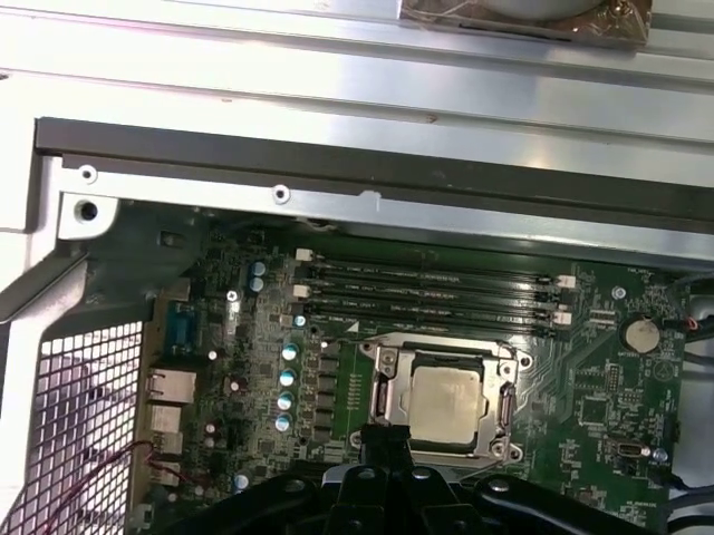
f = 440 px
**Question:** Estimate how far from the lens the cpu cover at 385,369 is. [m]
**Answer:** About 0.257 metres

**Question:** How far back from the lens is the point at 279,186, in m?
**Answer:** About 0.112 metres

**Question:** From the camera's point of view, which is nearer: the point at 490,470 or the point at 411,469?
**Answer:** The point at 411,469

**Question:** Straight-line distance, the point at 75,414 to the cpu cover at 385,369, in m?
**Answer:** About 0.154 metres

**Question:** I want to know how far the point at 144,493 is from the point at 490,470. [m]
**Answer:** About 0.197 metres

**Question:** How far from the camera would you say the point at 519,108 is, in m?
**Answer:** About 0.287 metres

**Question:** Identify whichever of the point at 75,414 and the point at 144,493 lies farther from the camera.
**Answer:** The point at 144,493

